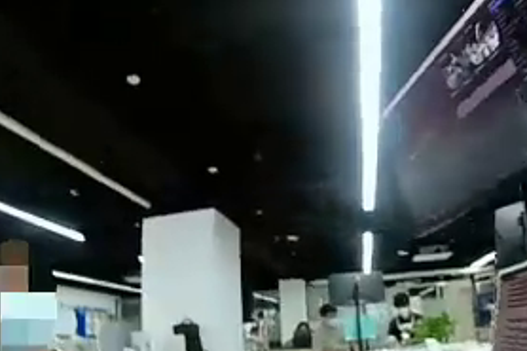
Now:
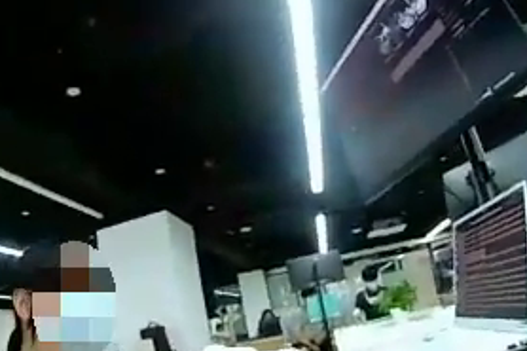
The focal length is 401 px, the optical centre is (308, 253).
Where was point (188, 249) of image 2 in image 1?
[232, 250]
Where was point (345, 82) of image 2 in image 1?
[409, 109]
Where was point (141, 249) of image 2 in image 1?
[184, 243]
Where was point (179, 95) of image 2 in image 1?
[240, 97]
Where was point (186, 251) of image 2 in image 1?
[230, 251]
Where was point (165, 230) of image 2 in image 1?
[211, 228]
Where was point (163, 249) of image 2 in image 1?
[207, 246]
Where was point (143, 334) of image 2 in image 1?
[175, 330]
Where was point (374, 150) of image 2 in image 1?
[431, 184]
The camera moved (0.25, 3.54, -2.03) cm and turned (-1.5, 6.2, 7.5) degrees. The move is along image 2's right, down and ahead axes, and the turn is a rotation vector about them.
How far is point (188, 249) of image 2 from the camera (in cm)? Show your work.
Match in image 1: (232, 250)
Lens distortion: small
With the camera's turn undone = (232, 250) rotated by (1.5, -6.2, -7.5) degrees = (186, 252)
Parallax in y = 252 - 249 = 3 px, too small to triangulate
Estimated depth: about 487.5 cm
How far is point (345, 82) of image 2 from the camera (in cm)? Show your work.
Match in image 1: (409, 109)
Lens distortion: too large to triangulate
Estimated depth: about 92.3 cm
